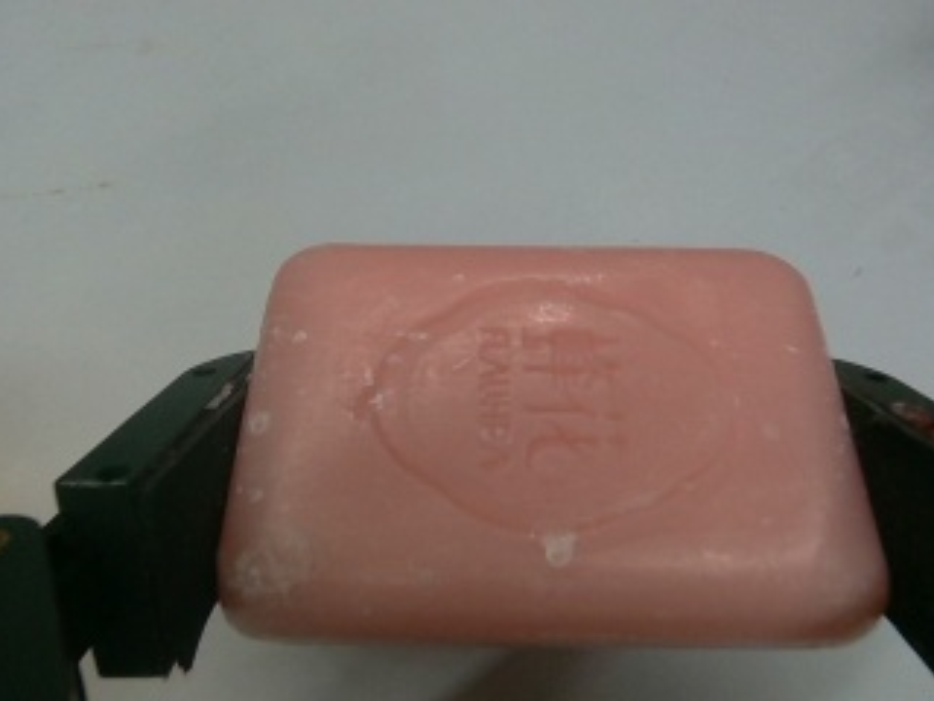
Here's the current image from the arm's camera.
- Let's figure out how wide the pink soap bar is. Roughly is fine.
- Probably around 44 mm.
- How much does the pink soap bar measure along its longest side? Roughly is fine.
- Approximately 66 mm.
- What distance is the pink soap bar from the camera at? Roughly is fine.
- Somewhere near 65 mm.
